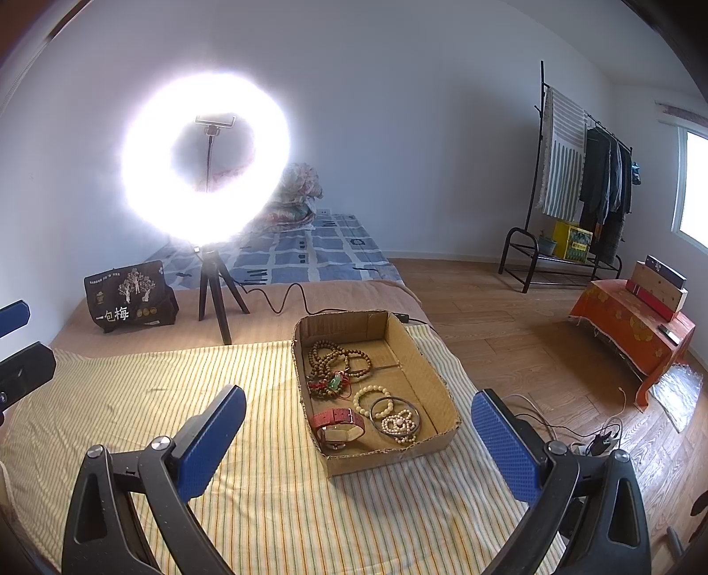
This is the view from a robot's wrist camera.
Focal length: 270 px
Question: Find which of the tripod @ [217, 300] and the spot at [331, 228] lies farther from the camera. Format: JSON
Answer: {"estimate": "spot at [331, 228]"}

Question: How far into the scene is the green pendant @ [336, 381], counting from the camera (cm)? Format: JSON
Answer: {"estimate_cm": 39}

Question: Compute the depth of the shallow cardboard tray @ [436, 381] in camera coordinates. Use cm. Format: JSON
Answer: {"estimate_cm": 35}

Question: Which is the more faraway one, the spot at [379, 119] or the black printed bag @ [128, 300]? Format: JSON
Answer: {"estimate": "spot at [379, 119]"}

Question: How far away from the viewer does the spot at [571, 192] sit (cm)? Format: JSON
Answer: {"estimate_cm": 139}

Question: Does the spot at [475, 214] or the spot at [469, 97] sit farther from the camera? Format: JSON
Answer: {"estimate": "spot at [475, 214]"}

